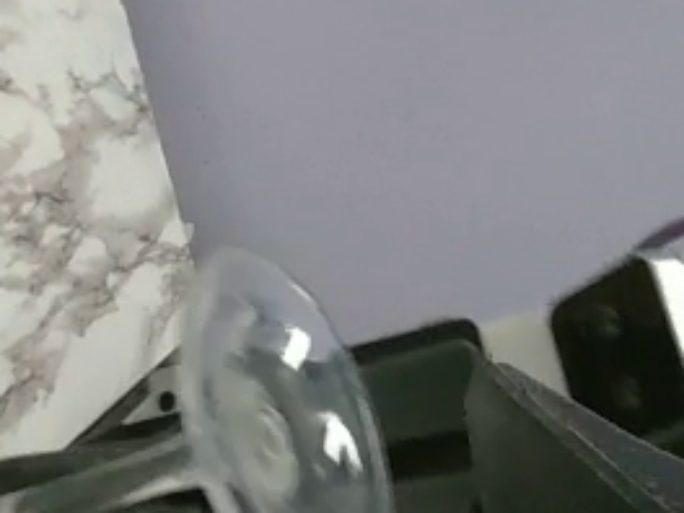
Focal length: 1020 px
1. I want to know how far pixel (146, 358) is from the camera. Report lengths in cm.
66
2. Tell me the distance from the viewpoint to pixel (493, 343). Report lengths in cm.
28
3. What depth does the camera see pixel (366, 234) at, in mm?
742
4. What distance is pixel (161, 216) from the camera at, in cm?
70
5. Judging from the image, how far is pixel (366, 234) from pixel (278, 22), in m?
0.16
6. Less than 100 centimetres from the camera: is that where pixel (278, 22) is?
yes
